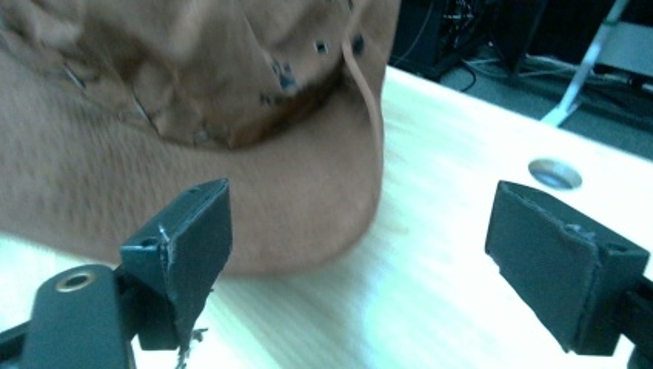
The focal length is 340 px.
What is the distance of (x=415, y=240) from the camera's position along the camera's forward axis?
0.956 ft

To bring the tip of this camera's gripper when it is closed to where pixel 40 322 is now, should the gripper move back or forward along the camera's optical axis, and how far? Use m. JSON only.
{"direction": "back", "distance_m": 0.061}

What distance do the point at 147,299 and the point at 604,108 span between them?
6.558ft

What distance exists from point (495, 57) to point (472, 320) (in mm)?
1885

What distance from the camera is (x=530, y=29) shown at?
1.41 metres

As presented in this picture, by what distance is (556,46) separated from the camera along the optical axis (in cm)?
168.7

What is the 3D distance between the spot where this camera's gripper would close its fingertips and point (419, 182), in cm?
24.8

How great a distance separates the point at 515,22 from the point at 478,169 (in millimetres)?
1539

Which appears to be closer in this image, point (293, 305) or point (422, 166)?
point (293, 305)

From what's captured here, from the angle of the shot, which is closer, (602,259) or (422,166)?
(602,259)

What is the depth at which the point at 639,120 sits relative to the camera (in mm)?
1450

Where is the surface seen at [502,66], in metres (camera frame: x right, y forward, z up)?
(0.910, 1.712, 0.605)

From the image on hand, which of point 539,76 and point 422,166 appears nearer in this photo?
point 422,166

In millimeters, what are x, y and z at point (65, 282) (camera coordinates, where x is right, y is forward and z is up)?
(-47, 60, -18)

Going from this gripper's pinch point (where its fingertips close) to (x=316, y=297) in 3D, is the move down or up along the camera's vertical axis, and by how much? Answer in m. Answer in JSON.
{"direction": "down", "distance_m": 0.081}

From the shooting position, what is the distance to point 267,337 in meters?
0.24

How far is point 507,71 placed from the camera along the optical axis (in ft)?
5.48

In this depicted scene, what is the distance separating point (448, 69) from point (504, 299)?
1716 millimetres

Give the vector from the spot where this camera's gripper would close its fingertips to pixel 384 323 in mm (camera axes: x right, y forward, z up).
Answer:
(33, 128, -94)

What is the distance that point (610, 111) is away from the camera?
4.943 feet

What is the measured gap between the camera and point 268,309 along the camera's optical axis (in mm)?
252

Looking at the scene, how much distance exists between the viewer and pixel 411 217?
1.018 ft

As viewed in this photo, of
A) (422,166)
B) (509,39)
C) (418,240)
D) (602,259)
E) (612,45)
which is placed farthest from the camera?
(509,39)

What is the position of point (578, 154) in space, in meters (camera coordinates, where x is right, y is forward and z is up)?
(0.280, 0.368, 0.033)

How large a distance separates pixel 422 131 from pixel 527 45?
1416 mm

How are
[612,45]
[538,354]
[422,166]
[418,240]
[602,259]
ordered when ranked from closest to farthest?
1. [602,259]
2. [538,354]
3. [418,240]
4. [422,166]
5. [612,45]
